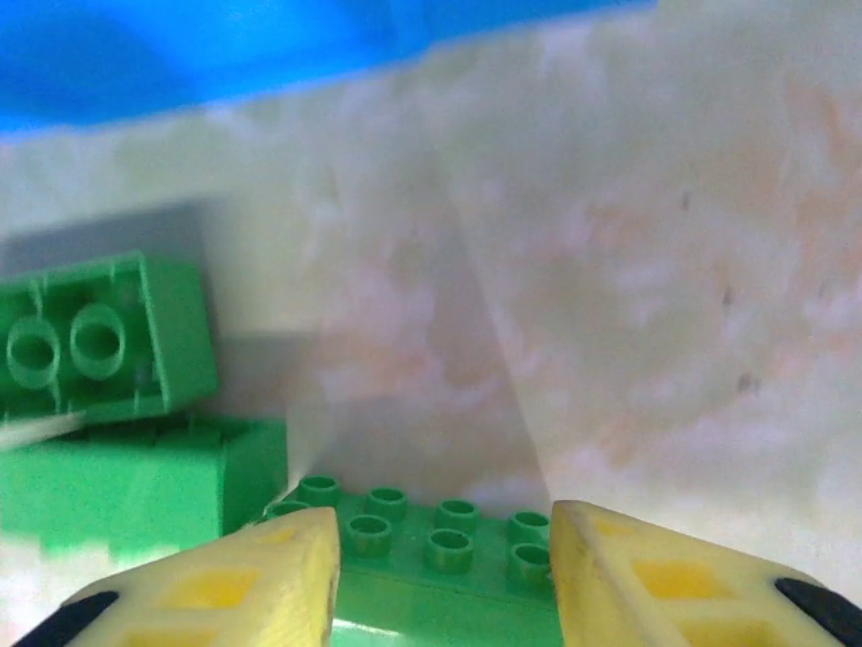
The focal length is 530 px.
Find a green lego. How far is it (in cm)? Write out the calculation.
Position in the image: (105, 337)
Endpoints: (90, 263), (112, 421)
Size in the image = √((112 − 90)² + (421 − 263)²) = 160 px
Real size ≈ 3.3 cm
Distance = focal length × real size / size in the image = 530 × 3.3 / 160 = 10.9 cm
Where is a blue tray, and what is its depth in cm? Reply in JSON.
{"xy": [82, 61], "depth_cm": 11.3}
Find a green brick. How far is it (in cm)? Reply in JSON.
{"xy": [408, 592], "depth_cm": 8.9}
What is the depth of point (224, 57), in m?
0.120
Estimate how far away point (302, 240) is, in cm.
12.4
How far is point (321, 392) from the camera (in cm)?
12.6
